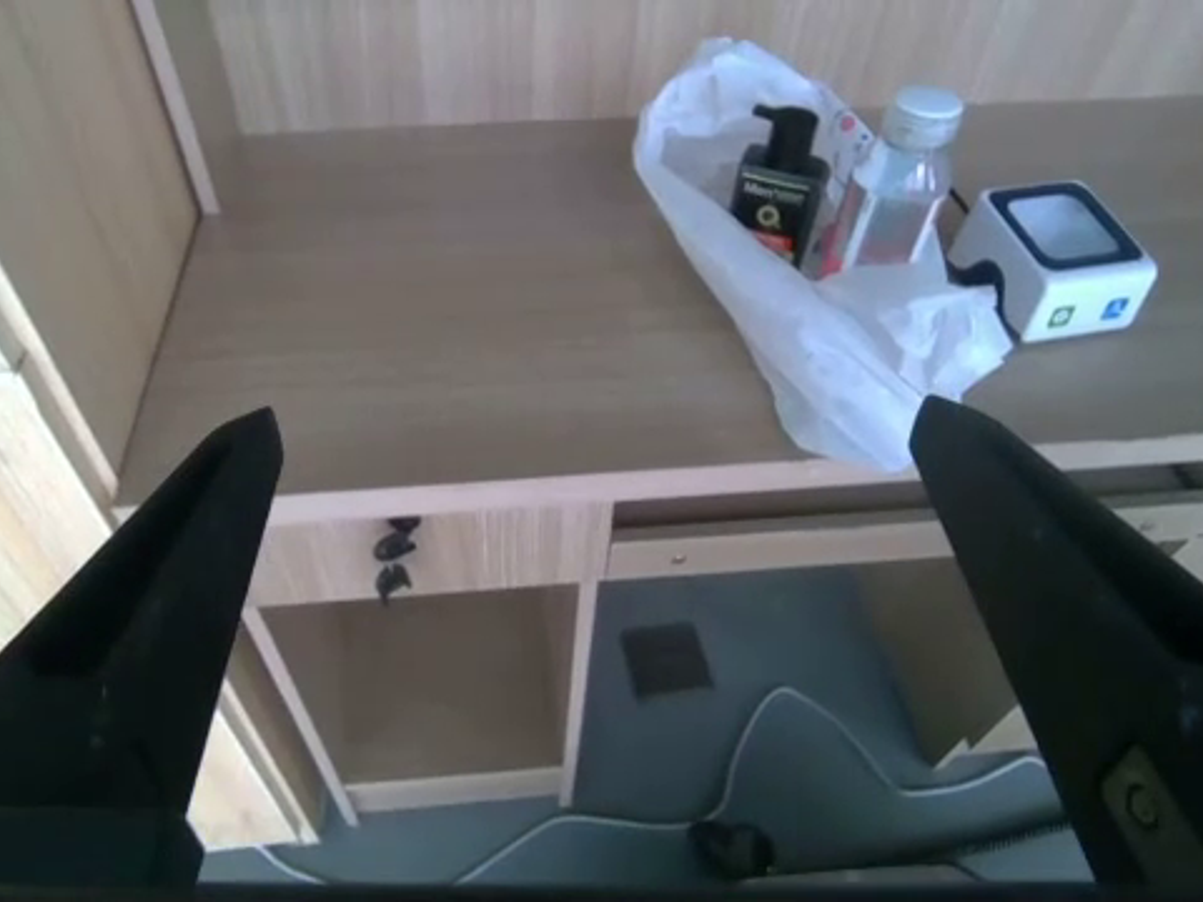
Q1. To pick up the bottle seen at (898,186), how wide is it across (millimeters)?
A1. Approx. 49 mm.

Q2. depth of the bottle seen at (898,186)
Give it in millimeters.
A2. Approx. 445 mm.

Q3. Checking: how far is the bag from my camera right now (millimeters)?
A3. Approx. 445 mm.

